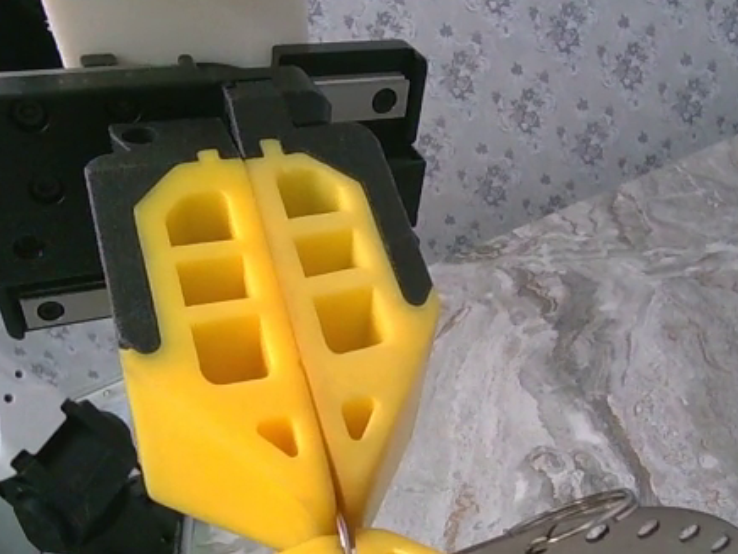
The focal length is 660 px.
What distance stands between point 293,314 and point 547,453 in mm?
398

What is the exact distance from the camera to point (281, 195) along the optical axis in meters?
0.114

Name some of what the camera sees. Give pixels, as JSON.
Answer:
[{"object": "keyring", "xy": [344, 541]}]

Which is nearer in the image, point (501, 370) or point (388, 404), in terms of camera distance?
point (388, 404)

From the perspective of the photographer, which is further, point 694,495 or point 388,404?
point 694,495

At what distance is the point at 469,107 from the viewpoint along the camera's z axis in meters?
0.710

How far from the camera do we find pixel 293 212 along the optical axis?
116 millimetres

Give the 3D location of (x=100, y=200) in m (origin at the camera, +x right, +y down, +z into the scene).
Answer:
(-0.042, -0.012, 0.103)

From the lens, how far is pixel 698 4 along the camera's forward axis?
702 mm

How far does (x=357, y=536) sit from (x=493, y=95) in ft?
2.214

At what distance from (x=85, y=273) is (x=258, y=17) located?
6.5 cm

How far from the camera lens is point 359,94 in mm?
151

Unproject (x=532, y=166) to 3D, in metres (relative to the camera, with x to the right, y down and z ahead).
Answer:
(0.181, -0.122, 0.753)

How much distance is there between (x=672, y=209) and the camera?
642mm

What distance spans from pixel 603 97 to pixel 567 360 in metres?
0.344

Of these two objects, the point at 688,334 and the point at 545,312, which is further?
the point at 545,312

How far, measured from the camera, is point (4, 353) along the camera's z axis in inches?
16.83

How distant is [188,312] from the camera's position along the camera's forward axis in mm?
96
